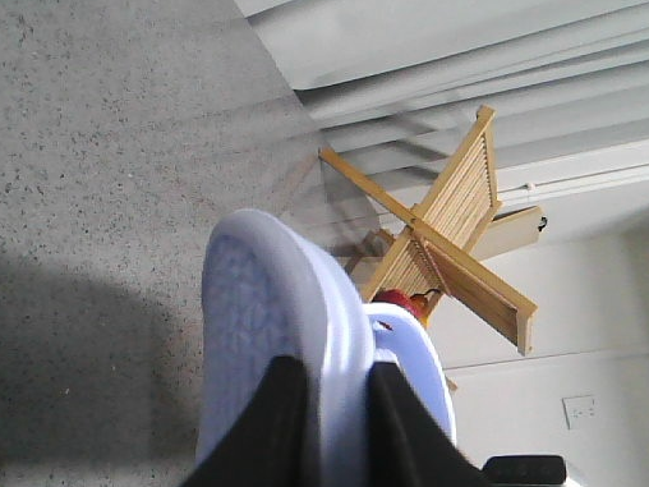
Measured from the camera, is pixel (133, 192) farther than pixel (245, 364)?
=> Yep.
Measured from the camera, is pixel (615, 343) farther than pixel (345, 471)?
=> Yep.
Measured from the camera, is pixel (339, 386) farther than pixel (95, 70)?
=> Nope.
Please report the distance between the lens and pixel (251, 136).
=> Approximately 0.690 m.
